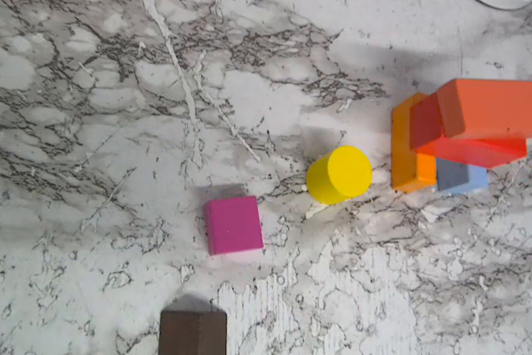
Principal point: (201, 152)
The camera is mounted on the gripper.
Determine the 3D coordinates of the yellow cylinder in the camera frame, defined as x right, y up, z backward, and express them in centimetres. (7.0, -0.4, -25.2)
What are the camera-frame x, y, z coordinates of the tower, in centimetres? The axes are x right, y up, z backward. (15.1, 2.9, -23.4)
